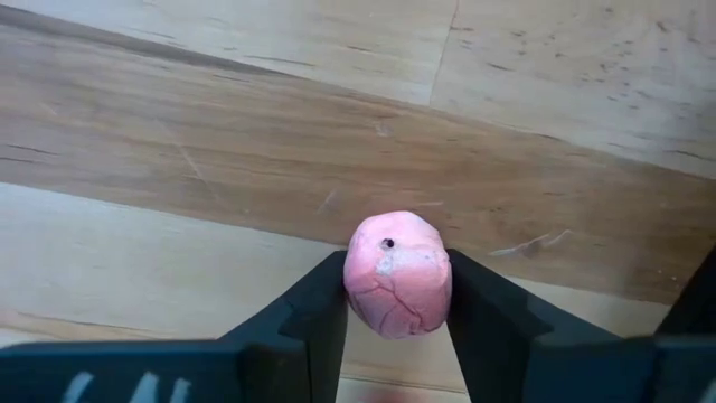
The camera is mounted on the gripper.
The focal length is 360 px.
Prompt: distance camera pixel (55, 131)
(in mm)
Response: 93 millimeters

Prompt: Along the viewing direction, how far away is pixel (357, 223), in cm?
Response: 10.9 centimeters

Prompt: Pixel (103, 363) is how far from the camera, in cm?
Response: 3.5 centimeters

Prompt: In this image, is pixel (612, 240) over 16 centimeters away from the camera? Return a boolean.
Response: false

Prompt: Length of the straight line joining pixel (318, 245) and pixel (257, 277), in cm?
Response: 2.2 centimeters

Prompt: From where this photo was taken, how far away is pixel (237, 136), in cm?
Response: 9.7 centimeters

